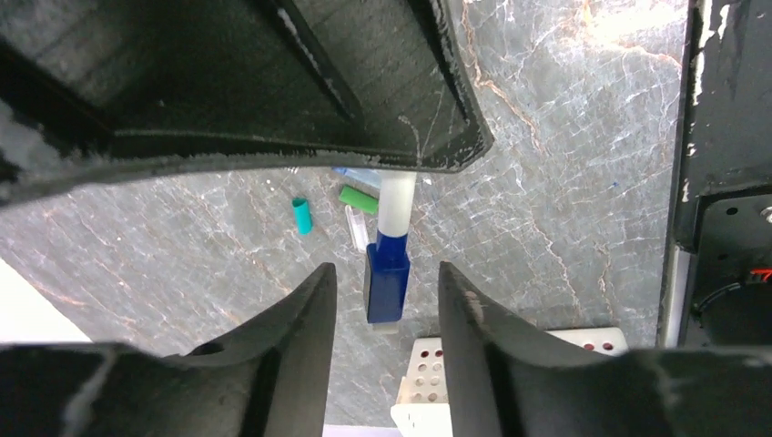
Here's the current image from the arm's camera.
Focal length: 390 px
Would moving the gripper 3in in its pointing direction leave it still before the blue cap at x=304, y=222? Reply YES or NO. YES
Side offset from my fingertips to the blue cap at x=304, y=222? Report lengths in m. Probably 0.07m left.
